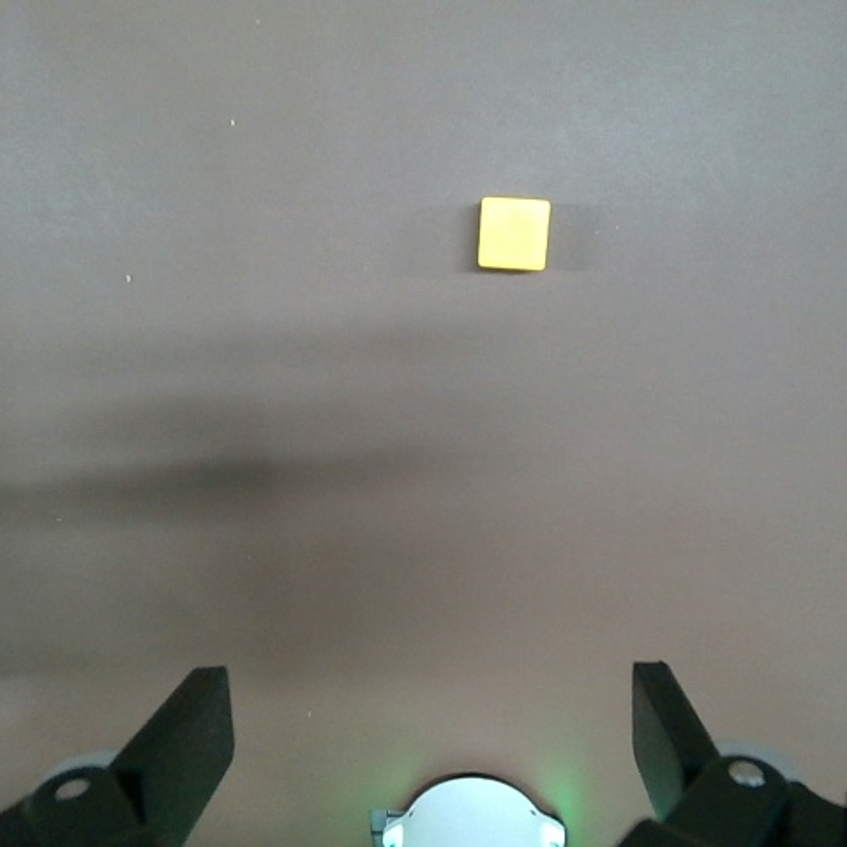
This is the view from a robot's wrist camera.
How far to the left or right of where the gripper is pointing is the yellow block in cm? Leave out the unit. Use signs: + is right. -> 4.2
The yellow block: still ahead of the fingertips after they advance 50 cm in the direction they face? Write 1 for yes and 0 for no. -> 0
